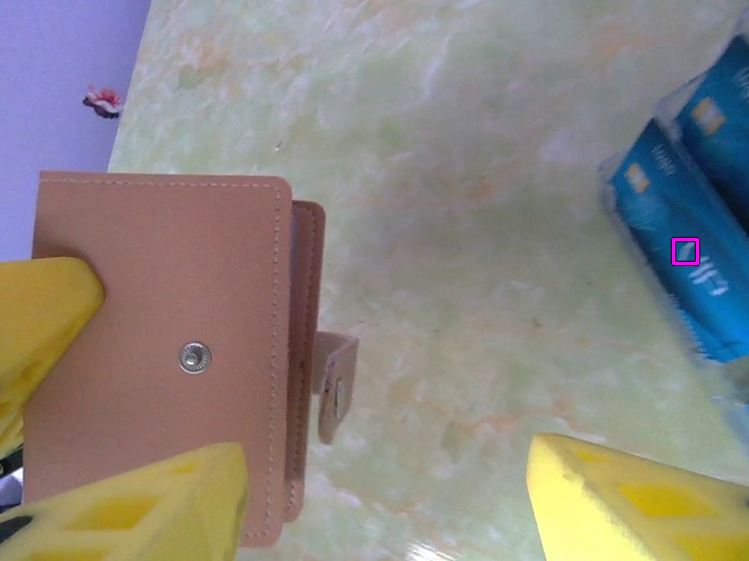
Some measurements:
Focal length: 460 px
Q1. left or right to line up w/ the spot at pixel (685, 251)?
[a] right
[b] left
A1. a

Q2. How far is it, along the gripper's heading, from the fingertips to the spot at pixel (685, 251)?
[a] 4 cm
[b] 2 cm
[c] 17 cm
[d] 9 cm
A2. d

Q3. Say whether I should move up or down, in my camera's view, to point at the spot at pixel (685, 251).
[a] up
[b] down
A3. a

